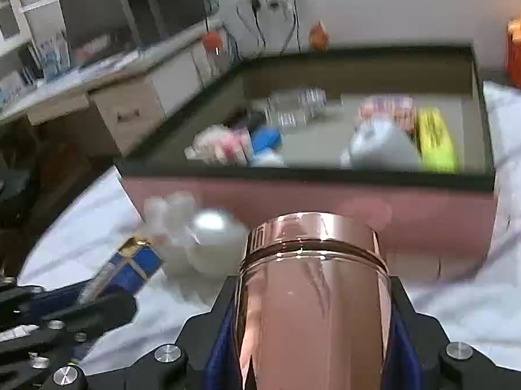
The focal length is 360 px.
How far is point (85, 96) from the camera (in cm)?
103.6
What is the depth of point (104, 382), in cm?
6.5
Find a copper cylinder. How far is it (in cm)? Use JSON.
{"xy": [311, 321], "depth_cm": 7.9}
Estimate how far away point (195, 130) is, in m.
0.347
